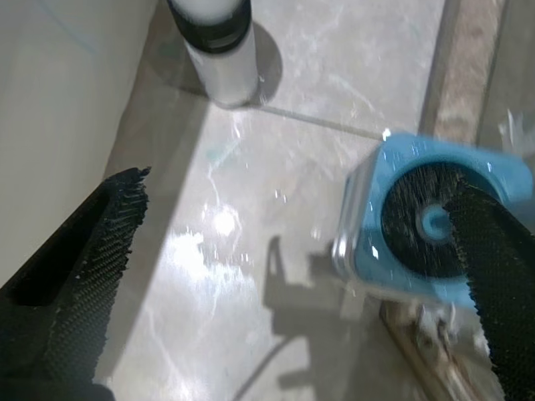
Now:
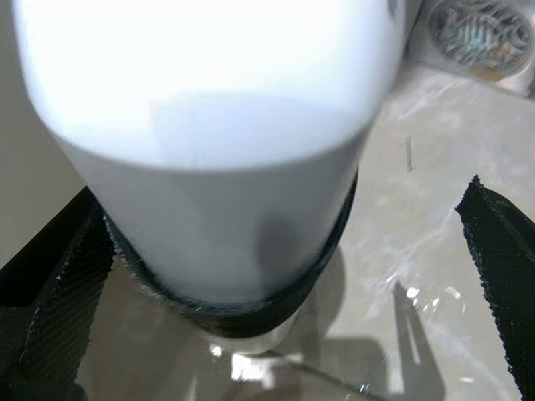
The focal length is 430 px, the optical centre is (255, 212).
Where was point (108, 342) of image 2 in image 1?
[154, 112]
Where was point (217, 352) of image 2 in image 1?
[214, 108]
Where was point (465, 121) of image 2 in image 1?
out of view
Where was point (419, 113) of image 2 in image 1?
out of view
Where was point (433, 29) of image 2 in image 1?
out of view
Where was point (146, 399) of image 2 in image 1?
[181, 136]
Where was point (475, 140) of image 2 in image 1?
out of view
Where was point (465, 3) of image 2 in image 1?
out of view
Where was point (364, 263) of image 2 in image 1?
[291, 47]
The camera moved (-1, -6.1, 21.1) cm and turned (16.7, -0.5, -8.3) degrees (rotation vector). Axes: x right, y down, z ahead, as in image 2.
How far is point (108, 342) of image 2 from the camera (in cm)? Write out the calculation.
In image 1: (154, 112)
Lens distortion: small
Corrected for the turn = (154, 112) rotated by (-16.7, 0.5, 8.3) degrees = (167, 226)
Parallax in y = 226 − 342 = -116 px
Pixels from centre = 226 − 212 = 14 px
Depth = (focal length × move down − pixels from centre × move ahead) / parallax = (430 × (-6.1) − 14 × 21.1) / (-116) = (-2623 − 295.4) / (-116) = -2918.4 / (-116) = 25.2 cm
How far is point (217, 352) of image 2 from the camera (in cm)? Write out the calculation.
In image 1: (214, 108)
Lens distortion: small
Corrected for the turn = (214, 108) rotated by (-16.7, 0.5, 8.3) degrees = (225, 231)
Parallax in y = 231 − 352 = -121 px
Pixels from centre = 231 − 212 = 19 px
Depth = (focal length × move down − pixels from centre × move ahead) / parallax = (430 × (-6.1) − 19 × 21.1) / (-121) = (-2623 − 400.9) / (-121) = -3023.9 / (-121) = 25.0 cm
